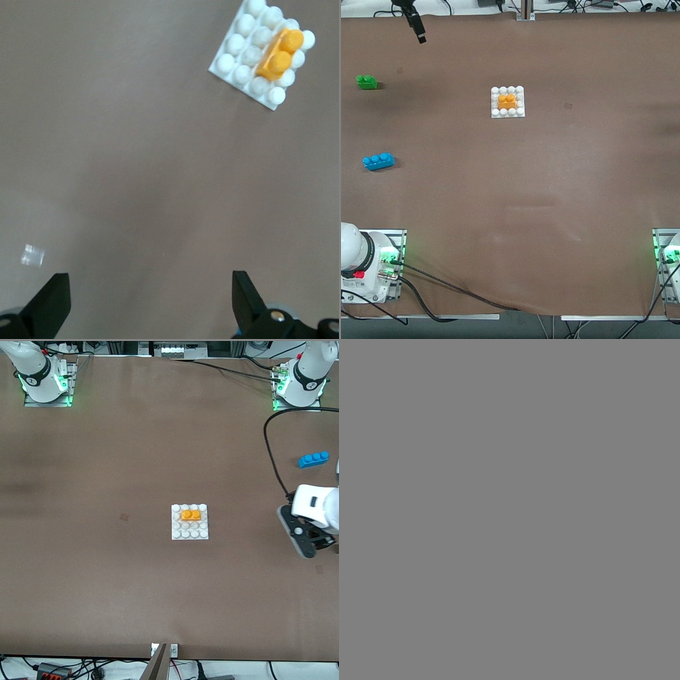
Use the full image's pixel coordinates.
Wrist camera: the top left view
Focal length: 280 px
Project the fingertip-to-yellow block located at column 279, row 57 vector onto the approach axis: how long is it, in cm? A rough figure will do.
24
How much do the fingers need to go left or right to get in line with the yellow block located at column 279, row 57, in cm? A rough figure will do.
right by 16
